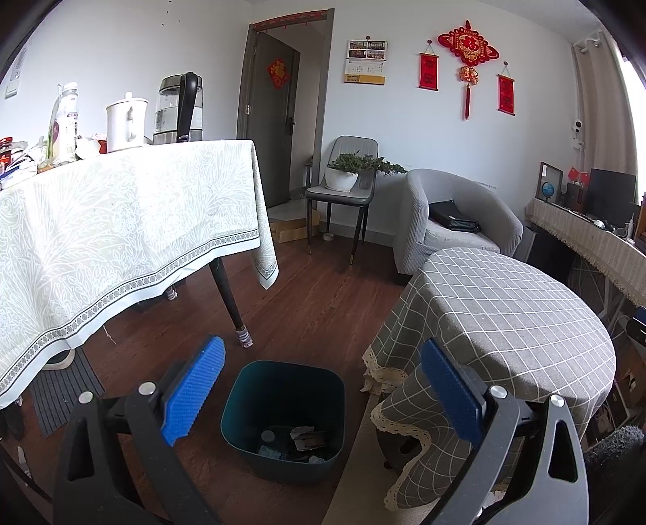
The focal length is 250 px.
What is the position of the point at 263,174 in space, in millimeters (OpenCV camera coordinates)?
(-627, -1024, 2537)

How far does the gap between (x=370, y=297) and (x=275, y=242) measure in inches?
35.45

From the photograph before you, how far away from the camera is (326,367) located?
846 millimetres

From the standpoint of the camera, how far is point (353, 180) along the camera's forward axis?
1570 mm

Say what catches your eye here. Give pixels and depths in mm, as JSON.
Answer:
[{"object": "wooden floor", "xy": [315, 307], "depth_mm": 1172}, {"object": "dark teal square plastic bin", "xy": [283, 420], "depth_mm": 603}]

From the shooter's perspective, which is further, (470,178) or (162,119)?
(470,178)

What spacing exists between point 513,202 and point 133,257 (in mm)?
2153

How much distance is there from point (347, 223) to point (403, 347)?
1.680 m

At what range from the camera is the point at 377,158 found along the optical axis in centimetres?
153.0

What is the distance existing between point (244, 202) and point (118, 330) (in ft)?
2.925

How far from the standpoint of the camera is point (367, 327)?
41.96 inches

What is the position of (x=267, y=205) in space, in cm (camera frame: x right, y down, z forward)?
(-61.7, -71.9, 275.4)

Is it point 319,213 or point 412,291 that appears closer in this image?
point 412,291

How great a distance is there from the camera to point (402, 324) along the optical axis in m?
0.401

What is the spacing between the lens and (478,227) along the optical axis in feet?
4.276

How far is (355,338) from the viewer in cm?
99.8

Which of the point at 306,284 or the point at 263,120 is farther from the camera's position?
the point at 263,120

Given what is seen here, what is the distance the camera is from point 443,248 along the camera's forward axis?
3.880 ft
